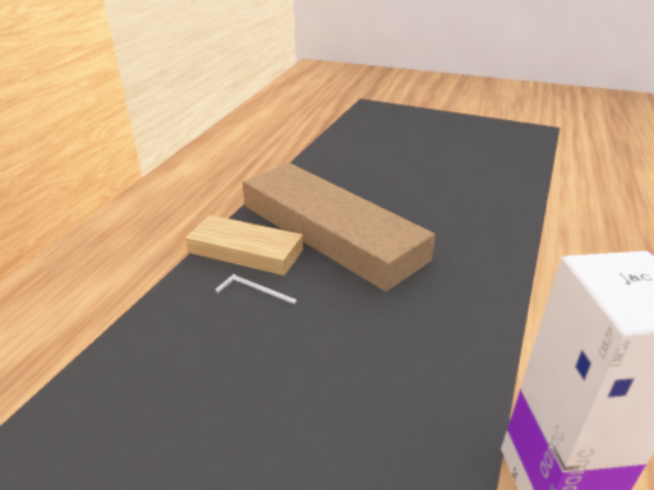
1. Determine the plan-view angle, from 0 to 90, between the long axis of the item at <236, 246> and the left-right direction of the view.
Approx. 21°
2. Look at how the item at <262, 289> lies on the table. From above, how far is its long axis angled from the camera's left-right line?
Approx. 31°
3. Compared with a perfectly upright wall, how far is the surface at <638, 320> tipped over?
Approx. 90°
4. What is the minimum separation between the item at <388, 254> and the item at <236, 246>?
Approx. 0.6 cm
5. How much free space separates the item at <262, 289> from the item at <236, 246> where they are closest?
Approx. 1.4 cm
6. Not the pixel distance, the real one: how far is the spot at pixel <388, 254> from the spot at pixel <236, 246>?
Approx. 10.4 cm
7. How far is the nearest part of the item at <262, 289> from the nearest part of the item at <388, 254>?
Approx. 4.7 cm
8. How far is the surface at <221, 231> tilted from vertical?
Approx. 90°
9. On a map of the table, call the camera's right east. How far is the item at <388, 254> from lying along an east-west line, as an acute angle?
Approx. 46°
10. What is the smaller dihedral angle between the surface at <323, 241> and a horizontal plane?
Approx. 90°
